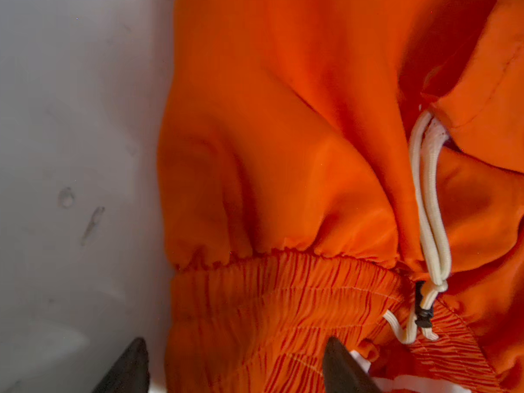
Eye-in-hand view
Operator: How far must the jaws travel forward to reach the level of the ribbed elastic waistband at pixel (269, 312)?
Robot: 15 millimetres
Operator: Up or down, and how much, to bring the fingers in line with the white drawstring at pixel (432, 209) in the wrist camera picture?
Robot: up 15 millimetres
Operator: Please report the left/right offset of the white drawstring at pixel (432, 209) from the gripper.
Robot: right 98 millimetres
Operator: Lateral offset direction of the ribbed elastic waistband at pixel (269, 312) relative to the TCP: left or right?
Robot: right
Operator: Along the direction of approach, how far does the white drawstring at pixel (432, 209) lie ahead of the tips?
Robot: 58 millimetres
